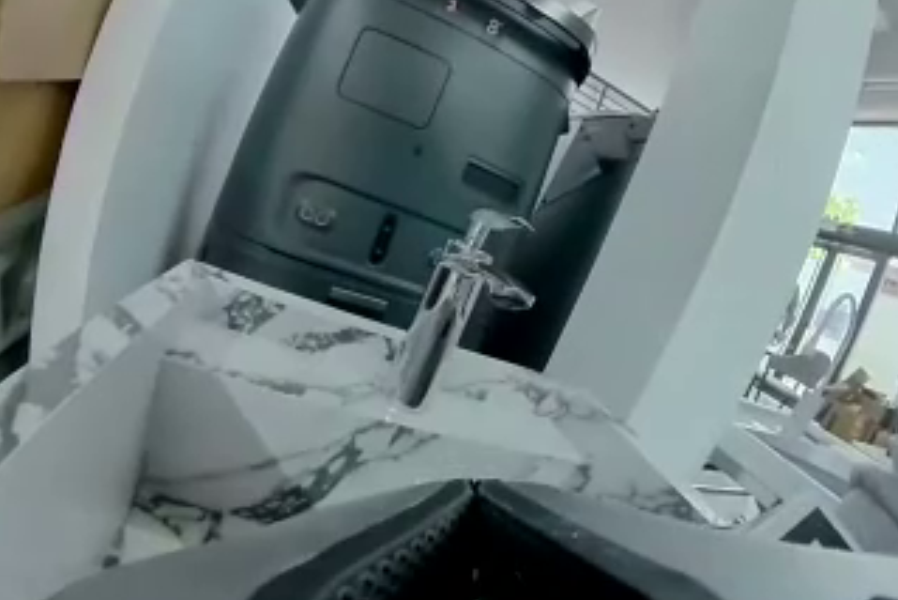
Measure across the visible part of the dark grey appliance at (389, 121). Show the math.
Real size ≈ 54.6 cm
Edges: (267, 76), (547, 179)
Size in pixels = √((547 − 267)² + (179 − 76)²) = 298 px
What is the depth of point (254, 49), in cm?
88.8
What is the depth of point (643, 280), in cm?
62.7
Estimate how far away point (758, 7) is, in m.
0.54
